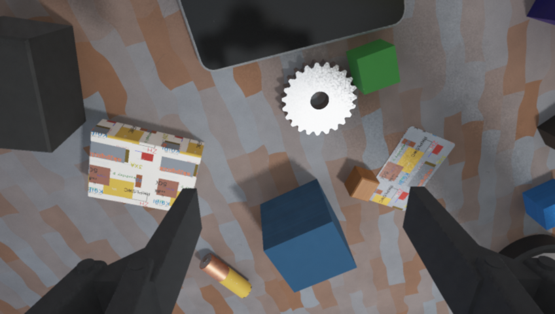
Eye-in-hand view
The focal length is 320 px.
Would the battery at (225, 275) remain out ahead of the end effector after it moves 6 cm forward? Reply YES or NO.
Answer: YES
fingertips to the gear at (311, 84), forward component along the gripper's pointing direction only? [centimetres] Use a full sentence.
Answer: Measured along the approach axis, the fingertips are short of the gear at (311, 84) by 13 cm.
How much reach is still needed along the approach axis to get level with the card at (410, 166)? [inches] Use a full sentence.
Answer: To be level with the card at (410, 166), the gripper must still advance 6 in.
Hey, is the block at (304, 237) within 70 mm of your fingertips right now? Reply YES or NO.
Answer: NO
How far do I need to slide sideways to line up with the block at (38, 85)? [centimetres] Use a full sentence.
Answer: The lateral shift required before the jaws line up with the block at (38, 85) is 15 cm to the left.
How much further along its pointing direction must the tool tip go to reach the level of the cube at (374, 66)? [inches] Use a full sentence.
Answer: Projected onto the approach axis, the distance from the fingertips to the cube at (374, 66) comes to 5 in.
